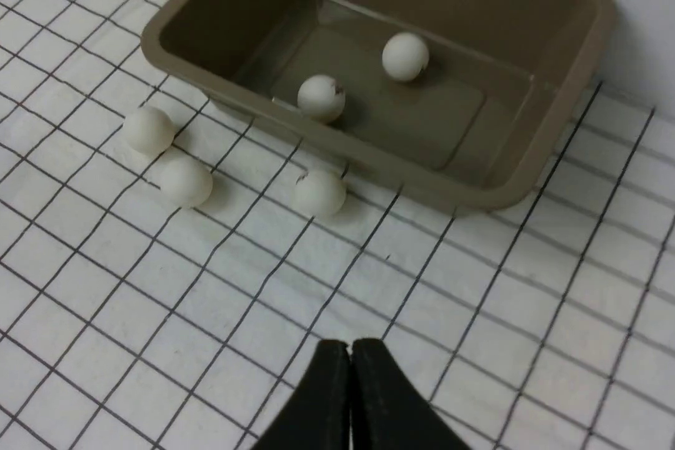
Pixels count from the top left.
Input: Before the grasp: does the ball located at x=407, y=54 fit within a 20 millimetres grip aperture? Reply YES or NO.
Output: NO
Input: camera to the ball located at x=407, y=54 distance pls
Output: It's 0.459 metres away.
